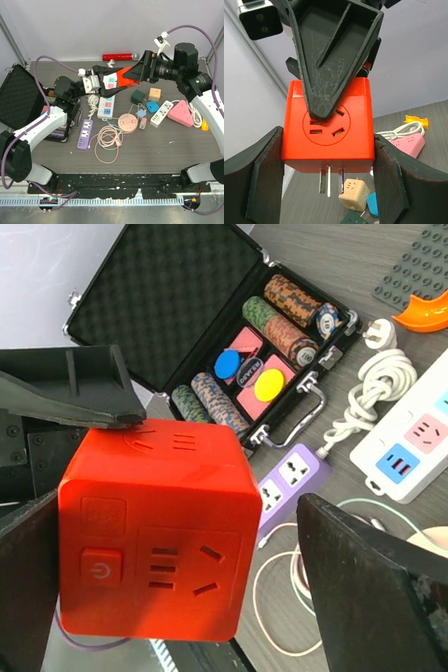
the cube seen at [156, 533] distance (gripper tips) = 33 millimetres
